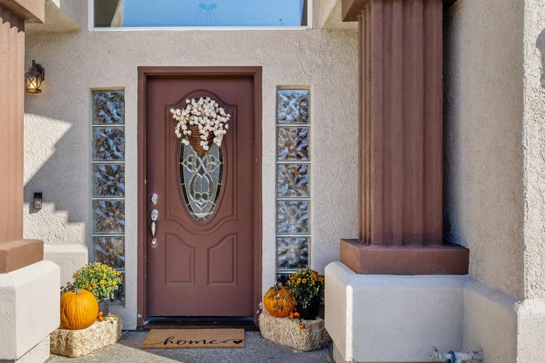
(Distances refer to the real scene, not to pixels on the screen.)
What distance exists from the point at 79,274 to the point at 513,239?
3.59 m

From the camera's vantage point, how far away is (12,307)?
3.38 meters

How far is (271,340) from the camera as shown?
4713 millimetres

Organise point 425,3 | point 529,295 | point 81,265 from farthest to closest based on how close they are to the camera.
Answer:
point 81,265, point 425,3, point 529,295

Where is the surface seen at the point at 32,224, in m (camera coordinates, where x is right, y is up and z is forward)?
(-2.35, -0.42, 4.79)

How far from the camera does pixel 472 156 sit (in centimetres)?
368

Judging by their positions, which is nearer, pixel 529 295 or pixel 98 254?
pixel 529 295

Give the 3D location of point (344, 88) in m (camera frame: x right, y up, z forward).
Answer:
(0.69, 0.89, 4.94)

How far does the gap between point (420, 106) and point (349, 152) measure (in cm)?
117

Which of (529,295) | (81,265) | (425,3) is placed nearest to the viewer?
(529,295)

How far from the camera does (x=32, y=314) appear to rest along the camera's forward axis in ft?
11.9

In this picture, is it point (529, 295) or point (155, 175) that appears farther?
point (155, 175)

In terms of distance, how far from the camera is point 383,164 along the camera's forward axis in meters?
3.82

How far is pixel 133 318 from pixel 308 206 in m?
2.06

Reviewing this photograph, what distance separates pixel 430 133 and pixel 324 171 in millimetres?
1271

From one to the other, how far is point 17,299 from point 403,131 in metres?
3.01

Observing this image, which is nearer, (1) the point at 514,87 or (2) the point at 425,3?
(1) the point at 514,87

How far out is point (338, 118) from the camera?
4920 mm

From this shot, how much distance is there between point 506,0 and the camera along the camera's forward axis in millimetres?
3253

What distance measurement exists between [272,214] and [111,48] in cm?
227

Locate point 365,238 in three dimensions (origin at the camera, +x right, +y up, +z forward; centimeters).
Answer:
(71, -44, 399)

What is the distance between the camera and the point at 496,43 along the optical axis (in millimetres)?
3356

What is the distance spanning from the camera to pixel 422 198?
12.6 ft
